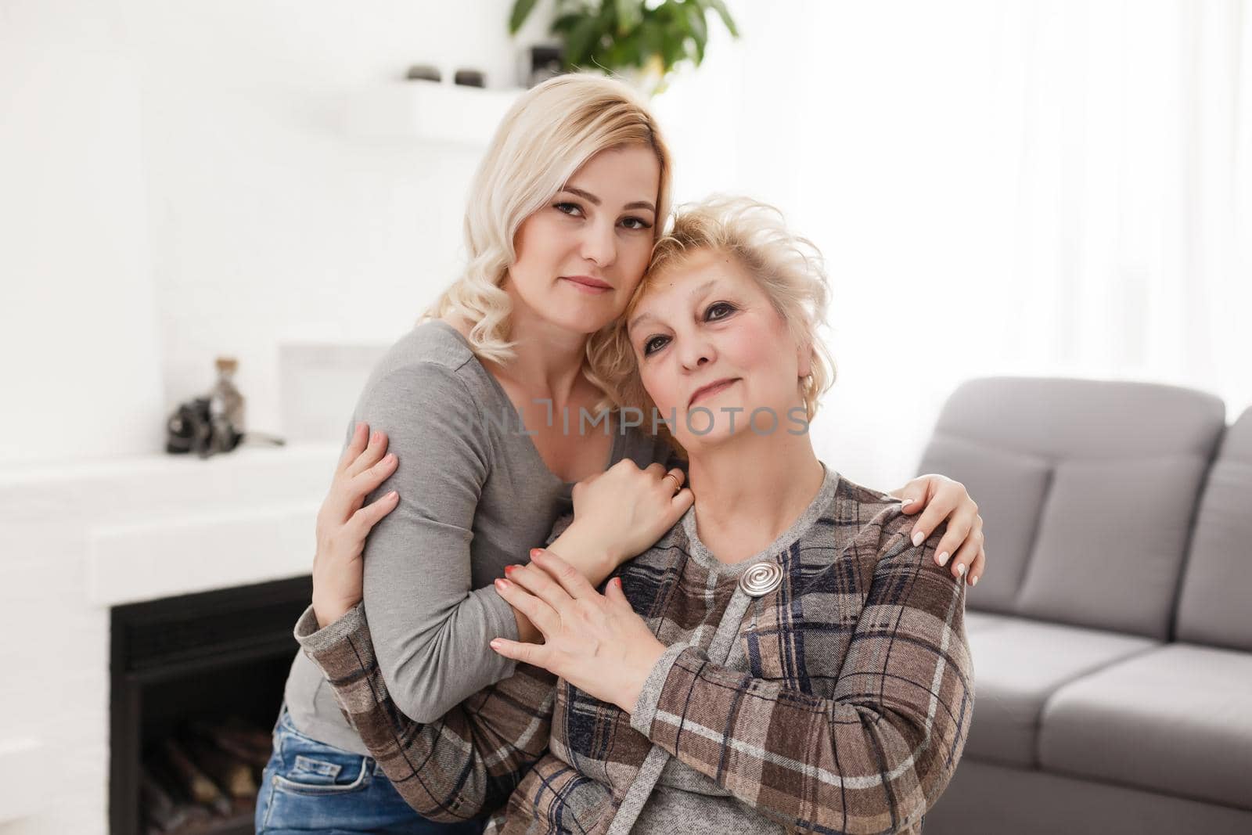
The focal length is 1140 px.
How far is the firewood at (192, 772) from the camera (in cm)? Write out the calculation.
Edge pixels: (163, 742), (226, 814)
True span ≈ 24.4 cm
Apparent span = √((226 - 163)² + (814 - 742)²) = 96 px
Distance = focal length × true span / apparent span = 1140 × 24.4 / 96 = 289.8 cm
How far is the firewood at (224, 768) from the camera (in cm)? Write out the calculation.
Edge pixels: (192, 745), (256, 793)
True span ≈ 20.9 cm
Apparent span = √((256 - 192)² + (793 - 745)²) = 80 px
Distance = focal length × true span / apparent span = 1140 × 20.9 / 80 = 297.8 cm
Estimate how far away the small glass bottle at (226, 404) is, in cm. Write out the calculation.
Edge pixels: (227, 356), (229, 452)
True span ≈ 25.1 cm
Apparent span = √((229 - 227)² + (452 - 356)²) = 96 px
Distance = focal length × true span / apparent span = 1140 × 25.1 / 96 = 298.1 cm
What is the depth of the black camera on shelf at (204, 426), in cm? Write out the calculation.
Edge pixels: (166, 433), (243, 433)
True span ≈ 19.5 cm
Apparent span = 243 - 166 = 77 px
Distance = focal length × true span / apparent span = 1140 × 19.5 / 77 = 288.7 cm
